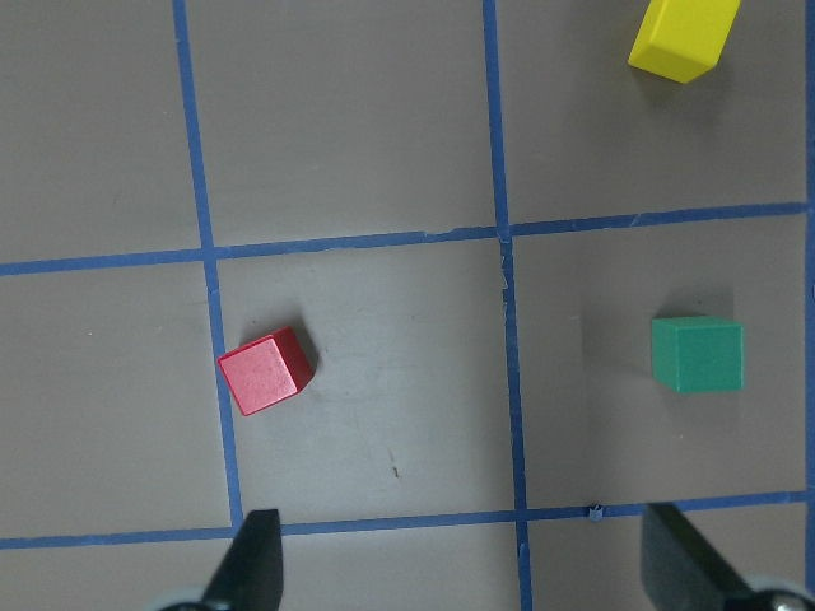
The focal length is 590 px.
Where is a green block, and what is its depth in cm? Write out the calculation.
Location: (697, 355)
Opposite edges: (697, 316), (697, 392)
Apparent size = 392 - 316 = 76 px
Real size ≈ 5.8 cm
Depth = focal length × real size / apparent size = 590 × 5.8 / 76 = 45.0 cm
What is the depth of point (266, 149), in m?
0.470
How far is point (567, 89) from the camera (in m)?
0.458
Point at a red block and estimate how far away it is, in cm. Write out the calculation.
Location: (265, 369)
Opposite edges: (230, 388), (305, 353)
Apparent size = √((305 - 230)² + (388 - 353)²) = 83 px
Real size ≈ 6.5 cm
Depth = focal length × real size / apparent size = 590 × 6.5 / 83 = 46.2 cm
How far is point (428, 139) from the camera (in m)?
0.466
